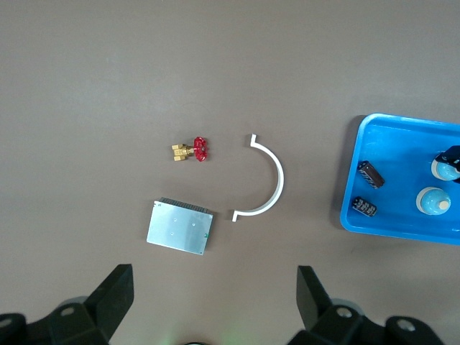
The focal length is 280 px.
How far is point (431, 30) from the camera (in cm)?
57.5
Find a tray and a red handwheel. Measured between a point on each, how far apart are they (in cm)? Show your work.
Tray: pixel (401, 145), depth ≈ 61.6 cm
Red handwheel: pixel (200, 145), depth ≈ 57.6 cm
Difference across the image ≈ 44.3 cm
Depth difference = 61.6 - 57.6 = 4.0 cm
Distance = √(difference across the image² + depth difference²) = √(44.3² + 4.0²) = 44.5 cm
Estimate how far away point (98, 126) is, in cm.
60.7
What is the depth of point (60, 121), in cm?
60.4
